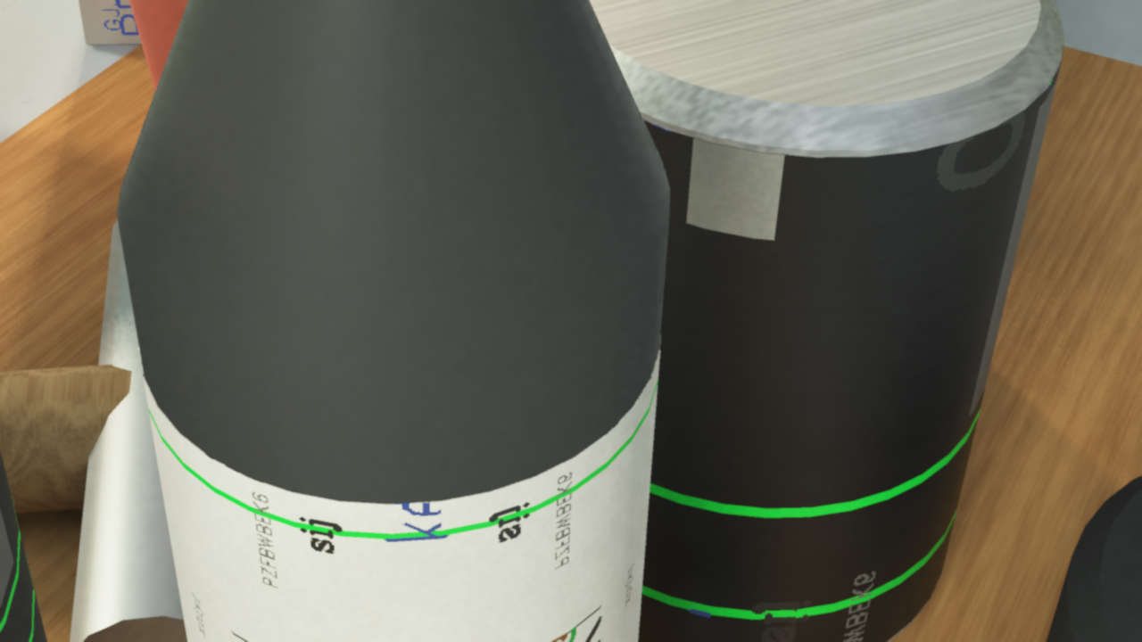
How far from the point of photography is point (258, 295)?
0.524ft

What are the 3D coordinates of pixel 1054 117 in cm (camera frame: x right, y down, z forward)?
(11.6, -4.9, 42.4)

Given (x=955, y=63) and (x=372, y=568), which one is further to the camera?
(x=955, y=63)

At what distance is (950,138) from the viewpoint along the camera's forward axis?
0.223m

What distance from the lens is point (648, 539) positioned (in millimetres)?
270

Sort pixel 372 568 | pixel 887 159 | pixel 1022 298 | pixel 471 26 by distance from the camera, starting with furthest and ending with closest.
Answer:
pixel 1022 298 > pixel 887 159 > pixel 372 568 > pixel 471 26

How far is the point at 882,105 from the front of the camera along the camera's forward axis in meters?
0.221

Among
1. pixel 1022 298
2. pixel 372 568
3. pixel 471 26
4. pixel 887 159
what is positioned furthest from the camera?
pixel 1022 298

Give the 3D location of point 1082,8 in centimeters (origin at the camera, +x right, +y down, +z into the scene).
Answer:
(13.5, -8.3, 46.6)

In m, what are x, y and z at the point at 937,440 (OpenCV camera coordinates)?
(0.055, 0.018, 0.263)

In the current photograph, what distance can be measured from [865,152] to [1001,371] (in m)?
0.143

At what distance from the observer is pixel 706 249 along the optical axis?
23.2 cm

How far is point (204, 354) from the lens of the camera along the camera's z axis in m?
0.166

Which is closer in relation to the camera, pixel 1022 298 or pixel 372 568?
pixel 372 568

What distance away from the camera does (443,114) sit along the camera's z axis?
15.4cm

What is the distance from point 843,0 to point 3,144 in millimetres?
233

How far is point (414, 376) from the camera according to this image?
161 mm

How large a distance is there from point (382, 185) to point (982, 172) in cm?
10.3

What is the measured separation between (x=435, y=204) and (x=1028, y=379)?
22.0 cm

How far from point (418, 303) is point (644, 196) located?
28 mm

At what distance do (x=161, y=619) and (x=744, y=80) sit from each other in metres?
0.118

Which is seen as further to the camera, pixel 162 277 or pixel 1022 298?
pixel 1022 298

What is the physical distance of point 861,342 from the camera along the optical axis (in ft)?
0.788
